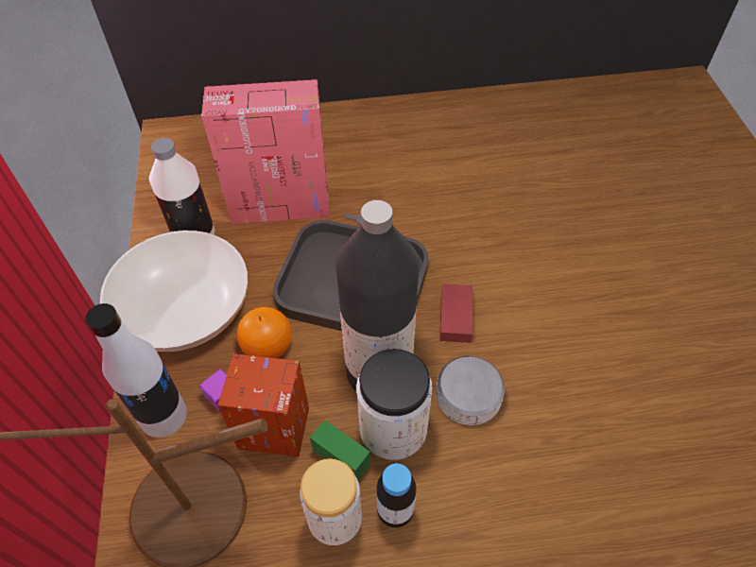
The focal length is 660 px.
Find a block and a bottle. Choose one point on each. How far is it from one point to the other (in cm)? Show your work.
Block: at (456, 313), depth ≈ 90.7 cm
Bottle: at (179, 190), depth ≈ 90.9 cm
Gap across the image ≈ 41.9 cm
Depth gap = 90.9 - 90.7 = 0.2 cm
Distance = √(gap across the image² + depth gap²) = √(41.9² + 0.2²) = 41.9 cm
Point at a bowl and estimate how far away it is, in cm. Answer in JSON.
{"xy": [177, 288], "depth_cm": 95.9}
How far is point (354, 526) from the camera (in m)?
0.726
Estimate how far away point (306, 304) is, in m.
0.941
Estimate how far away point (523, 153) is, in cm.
112.8
